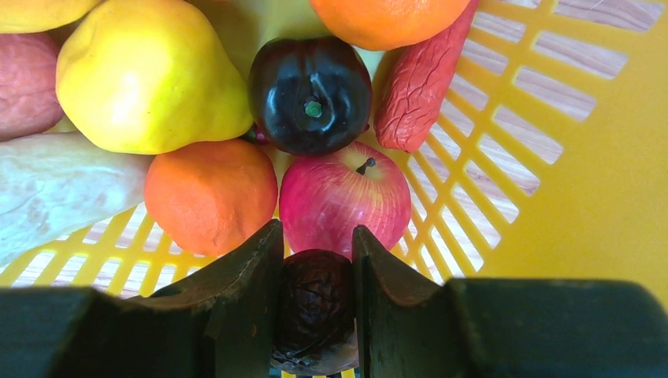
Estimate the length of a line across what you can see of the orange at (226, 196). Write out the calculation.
Real size ≈ 6.7 cm
Edges: (145, 205), (276, 192)
Size in pixels = √((276 − 145)² + (205 − 192)²) = 132 px
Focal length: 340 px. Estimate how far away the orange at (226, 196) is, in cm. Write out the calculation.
Depth = focal length × real size ÷ size in pixels = 340 × 6.7 ÷ 132 = 17.3 cm
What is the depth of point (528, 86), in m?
0.14
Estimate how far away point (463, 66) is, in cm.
18.1
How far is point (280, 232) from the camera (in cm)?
14.0
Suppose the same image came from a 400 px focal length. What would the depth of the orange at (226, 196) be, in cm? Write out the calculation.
Depth = focal length × real size ÷ size in pixels = 400 × 6.7 ÷ 132 = 20.3 cm
